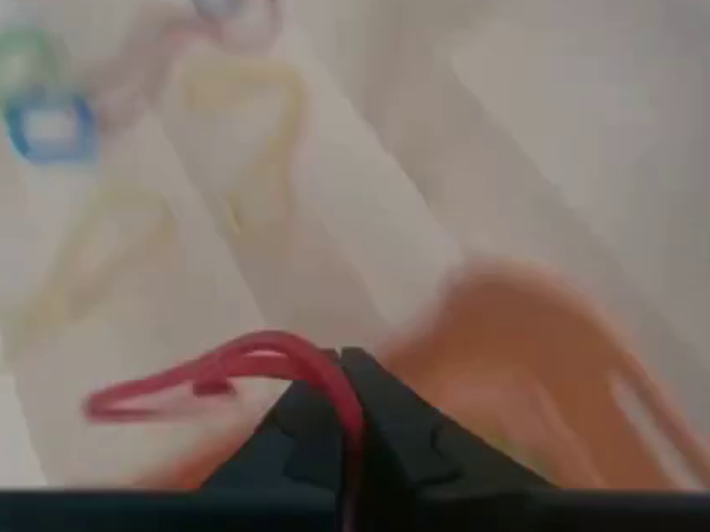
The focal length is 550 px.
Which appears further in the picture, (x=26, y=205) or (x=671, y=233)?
(x=26, y=205)

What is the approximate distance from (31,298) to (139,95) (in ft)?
0.434

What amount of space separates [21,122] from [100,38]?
0.240ft

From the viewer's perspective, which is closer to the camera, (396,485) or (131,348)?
(396,485)

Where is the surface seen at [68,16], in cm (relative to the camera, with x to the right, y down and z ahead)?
(-18.6, -16.3, 33.6)

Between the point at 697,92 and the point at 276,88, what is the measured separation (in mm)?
189

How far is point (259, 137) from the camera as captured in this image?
11.26 inches

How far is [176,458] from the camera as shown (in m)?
0.250

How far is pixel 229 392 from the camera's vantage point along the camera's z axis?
9.95 inches

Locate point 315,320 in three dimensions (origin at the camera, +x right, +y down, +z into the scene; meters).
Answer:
(-0.019, 0.025, 0.256)

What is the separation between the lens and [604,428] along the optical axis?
222 mm

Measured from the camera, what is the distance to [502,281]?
245mm

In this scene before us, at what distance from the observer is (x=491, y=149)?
0.856ft

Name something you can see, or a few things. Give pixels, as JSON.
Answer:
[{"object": "red band", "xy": [205, 377]}]

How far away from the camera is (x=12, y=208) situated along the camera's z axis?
0.306 meters

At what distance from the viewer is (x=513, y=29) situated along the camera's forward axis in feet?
0.900

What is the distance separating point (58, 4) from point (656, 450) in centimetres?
40.9

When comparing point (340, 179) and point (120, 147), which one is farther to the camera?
point (120, 147)
